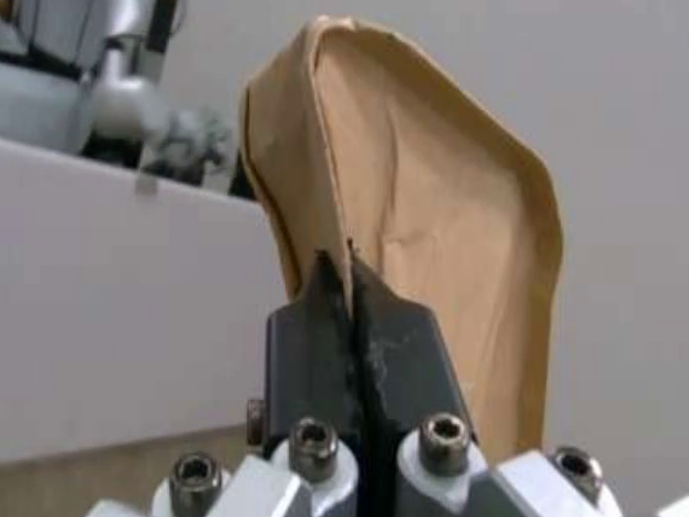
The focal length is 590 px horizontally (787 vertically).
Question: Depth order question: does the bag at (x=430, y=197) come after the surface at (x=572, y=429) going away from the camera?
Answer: nope

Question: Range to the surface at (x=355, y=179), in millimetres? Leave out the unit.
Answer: 181

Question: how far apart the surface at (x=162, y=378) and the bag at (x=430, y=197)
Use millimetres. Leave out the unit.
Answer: 1015

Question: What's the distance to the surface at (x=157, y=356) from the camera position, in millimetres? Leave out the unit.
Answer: 1088

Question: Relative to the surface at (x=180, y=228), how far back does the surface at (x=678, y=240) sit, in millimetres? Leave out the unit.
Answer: 275

